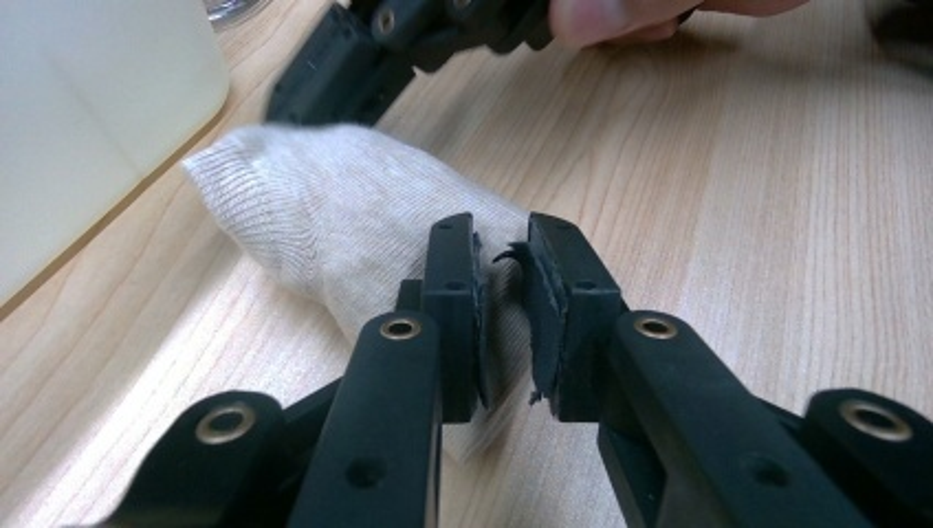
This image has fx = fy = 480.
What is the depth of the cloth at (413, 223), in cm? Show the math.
Actual size ≈ 4.2 cm
Edges: (329, 310), (460, 177)
Apparent size = √((460 − 329)² + (310 − 177)²) = 187 px
Distance from the camera = focal length × actual size / apparent size = 480 × 4.2 / 187 = 10.8 cm
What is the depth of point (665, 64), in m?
0.19
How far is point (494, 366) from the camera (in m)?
0.10
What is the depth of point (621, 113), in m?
0.17
